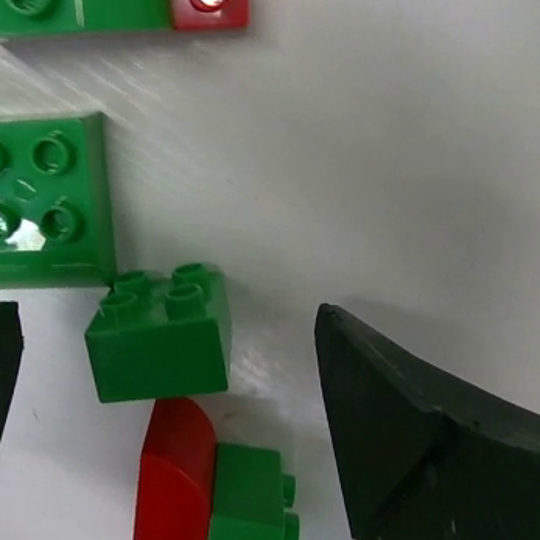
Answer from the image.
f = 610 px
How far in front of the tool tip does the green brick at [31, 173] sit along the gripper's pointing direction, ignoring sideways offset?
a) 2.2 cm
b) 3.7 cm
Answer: a
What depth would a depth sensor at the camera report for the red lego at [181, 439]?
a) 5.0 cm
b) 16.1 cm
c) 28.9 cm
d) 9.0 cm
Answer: b
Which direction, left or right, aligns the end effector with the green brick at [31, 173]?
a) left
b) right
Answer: a
